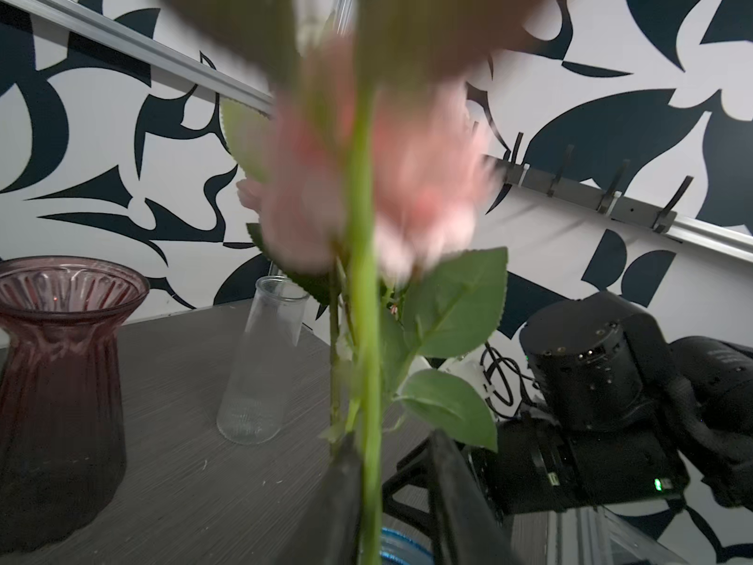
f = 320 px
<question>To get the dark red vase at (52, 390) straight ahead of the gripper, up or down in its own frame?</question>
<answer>down</answer>
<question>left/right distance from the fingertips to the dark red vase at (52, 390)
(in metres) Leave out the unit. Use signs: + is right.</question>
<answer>-0.266</answer>
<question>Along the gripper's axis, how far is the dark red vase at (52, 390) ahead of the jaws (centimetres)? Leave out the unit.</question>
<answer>11.9</answer>
